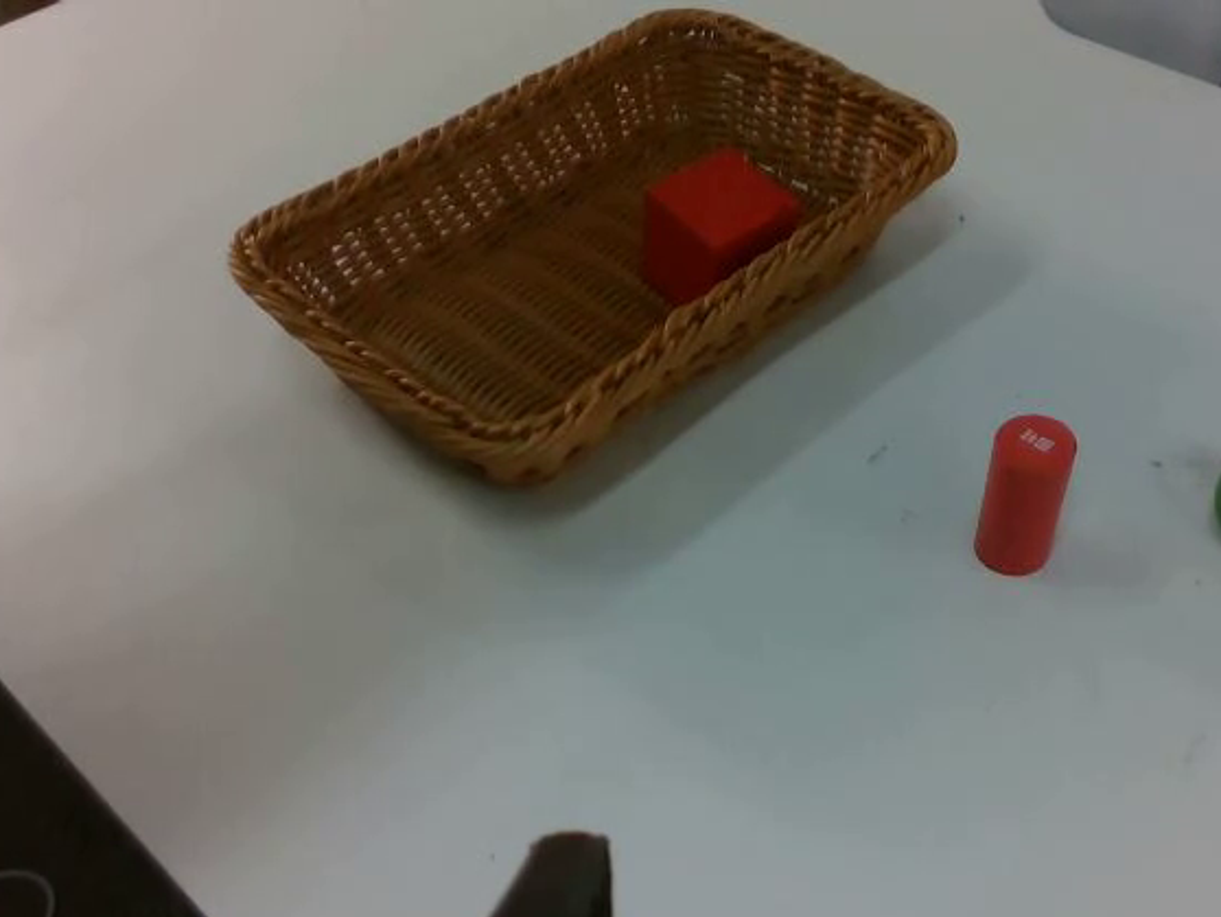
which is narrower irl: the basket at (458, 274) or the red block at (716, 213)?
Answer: red block
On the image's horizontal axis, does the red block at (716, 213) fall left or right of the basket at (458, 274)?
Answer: right
